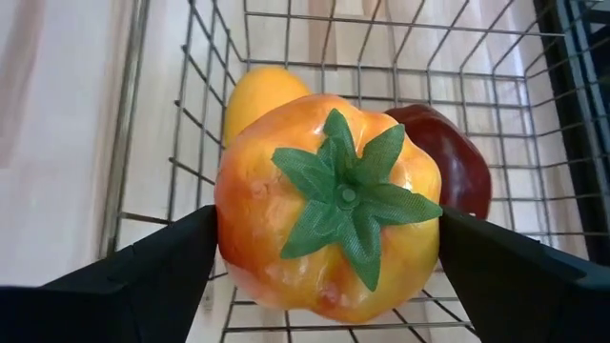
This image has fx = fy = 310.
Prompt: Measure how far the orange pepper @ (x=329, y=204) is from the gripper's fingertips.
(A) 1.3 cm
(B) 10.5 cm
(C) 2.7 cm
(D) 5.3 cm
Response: C

